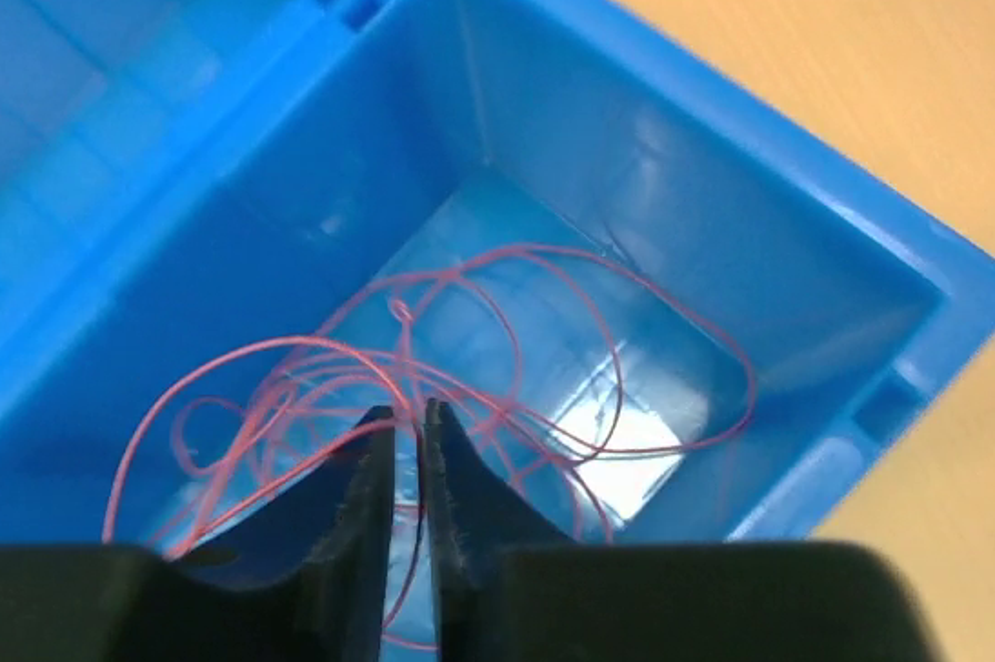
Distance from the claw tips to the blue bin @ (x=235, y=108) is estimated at 3.3 inches.
